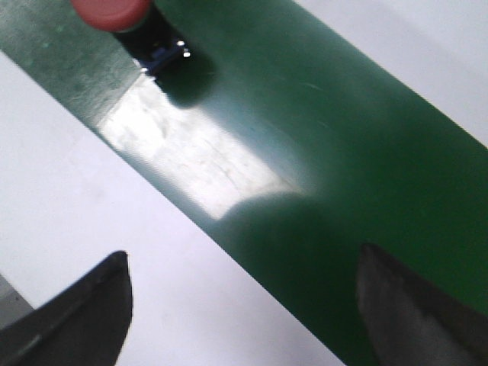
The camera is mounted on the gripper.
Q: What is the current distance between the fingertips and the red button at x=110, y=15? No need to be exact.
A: 5 in
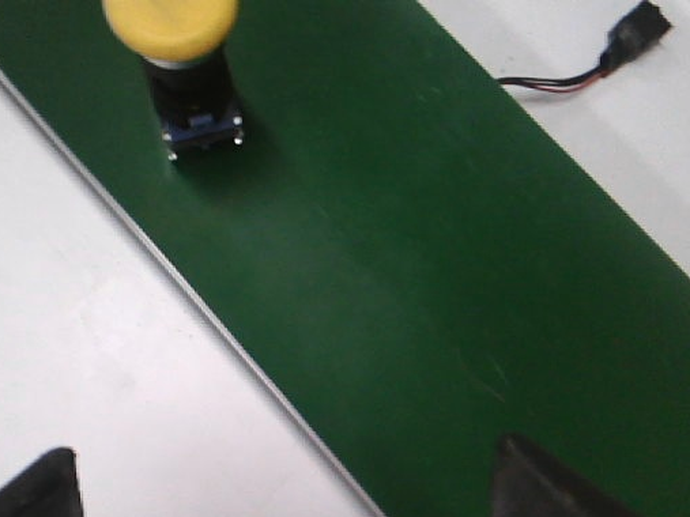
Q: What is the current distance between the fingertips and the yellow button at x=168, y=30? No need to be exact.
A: 5 in
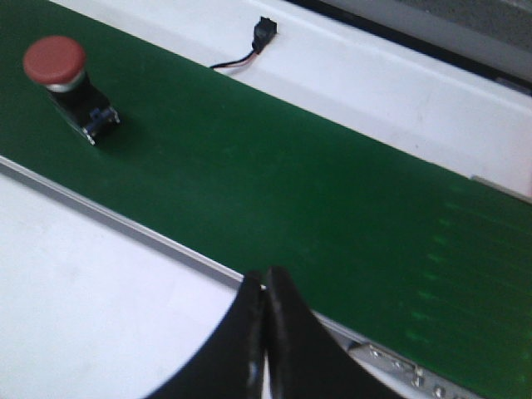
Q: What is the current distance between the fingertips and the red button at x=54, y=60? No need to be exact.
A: 9 in
